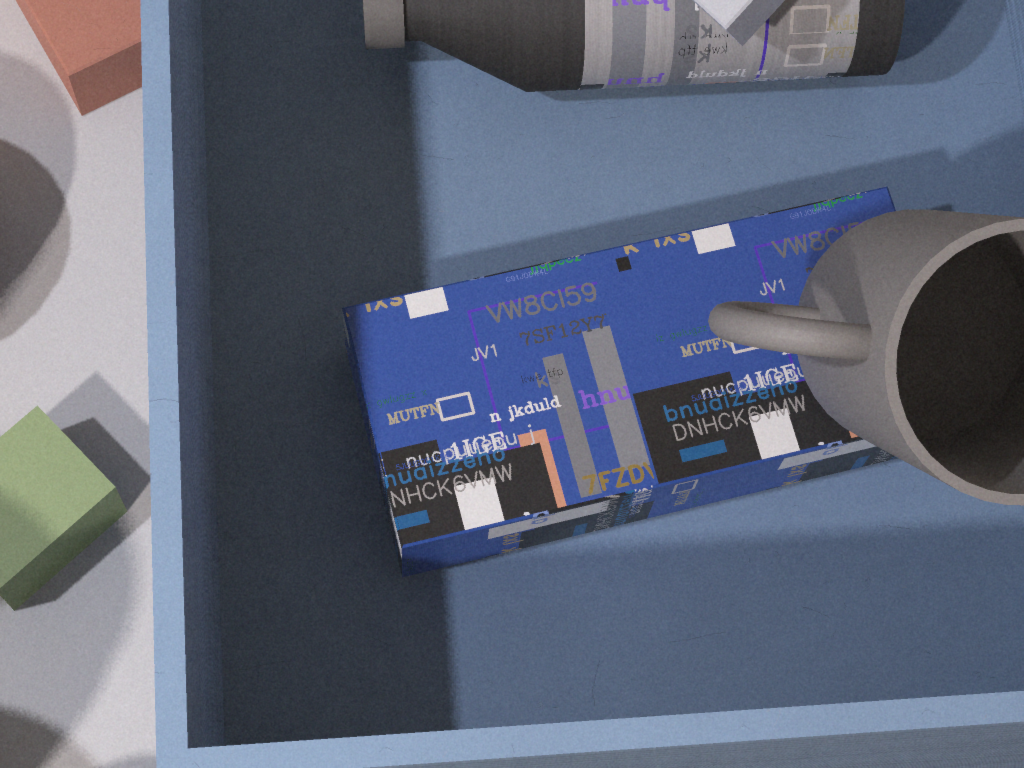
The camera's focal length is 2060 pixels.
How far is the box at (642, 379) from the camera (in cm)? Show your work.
Physical span ≈ 8.7 cm
Edge pixels: (613, 247), (672, 512)
Span in pixels = √((672 - 613)² + (512 - 247)²) = 271 px
Distance = focal length · physical span / span in pixels = 2060 · 8.7 / 271 = 66.1 cm
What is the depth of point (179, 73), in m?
0.614
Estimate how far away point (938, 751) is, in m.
0.574
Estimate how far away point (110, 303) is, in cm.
68.7
